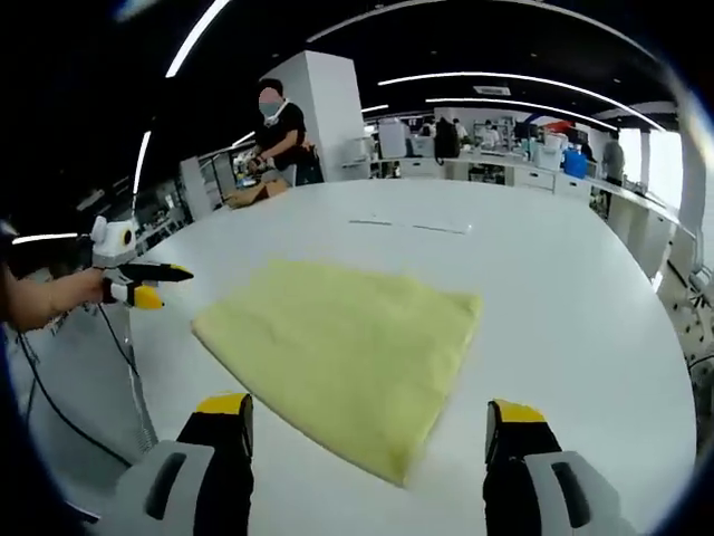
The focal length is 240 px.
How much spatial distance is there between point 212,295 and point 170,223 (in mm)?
5732

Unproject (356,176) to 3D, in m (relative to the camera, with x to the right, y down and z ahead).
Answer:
(-0.128, -1.394, 2.670)

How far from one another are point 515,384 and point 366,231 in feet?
1.360

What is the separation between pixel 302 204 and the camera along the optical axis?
2.810ft

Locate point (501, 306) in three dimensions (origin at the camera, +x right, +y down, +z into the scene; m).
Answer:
(0.160, 0.019, 0.249)

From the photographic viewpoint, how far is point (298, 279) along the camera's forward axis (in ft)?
1.192

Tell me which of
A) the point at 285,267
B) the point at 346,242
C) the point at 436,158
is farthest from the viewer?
the point at 436,158

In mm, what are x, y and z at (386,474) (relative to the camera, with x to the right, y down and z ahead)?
(14, 128, 128)

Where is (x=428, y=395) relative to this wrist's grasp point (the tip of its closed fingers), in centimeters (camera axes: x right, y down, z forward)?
(4.0, 3.2, 4.9)

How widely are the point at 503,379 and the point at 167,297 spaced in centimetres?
63.5

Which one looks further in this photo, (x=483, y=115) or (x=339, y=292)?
(x=483, y=115)

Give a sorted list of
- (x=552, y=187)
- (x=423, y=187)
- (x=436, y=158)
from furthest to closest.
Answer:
(x=436, y=158), (x=552, y=187), (x=423, y=187)

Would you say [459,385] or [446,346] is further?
[446,346]

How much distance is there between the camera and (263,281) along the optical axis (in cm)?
37.9

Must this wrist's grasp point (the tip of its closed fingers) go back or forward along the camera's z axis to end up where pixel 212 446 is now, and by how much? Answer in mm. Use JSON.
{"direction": "back", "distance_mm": 74}

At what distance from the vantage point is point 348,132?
261.7 cm

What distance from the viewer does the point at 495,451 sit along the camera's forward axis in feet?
0.198

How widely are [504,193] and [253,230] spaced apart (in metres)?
0.867

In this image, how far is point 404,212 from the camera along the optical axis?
22.49 inches

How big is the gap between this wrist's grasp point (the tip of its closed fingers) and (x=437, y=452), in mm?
74

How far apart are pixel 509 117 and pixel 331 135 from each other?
4581 millimetres

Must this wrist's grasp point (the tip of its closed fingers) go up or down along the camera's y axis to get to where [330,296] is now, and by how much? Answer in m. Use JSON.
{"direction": "up", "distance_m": 0.047}

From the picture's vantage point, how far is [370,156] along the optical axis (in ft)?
7.668

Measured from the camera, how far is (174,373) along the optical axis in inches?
8.74

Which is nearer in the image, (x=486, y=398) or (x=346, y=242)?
(x=486, y=398)

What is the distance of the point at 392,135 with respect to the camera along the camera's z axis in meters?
2.055

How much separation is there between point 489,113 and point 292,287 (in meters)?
6.359
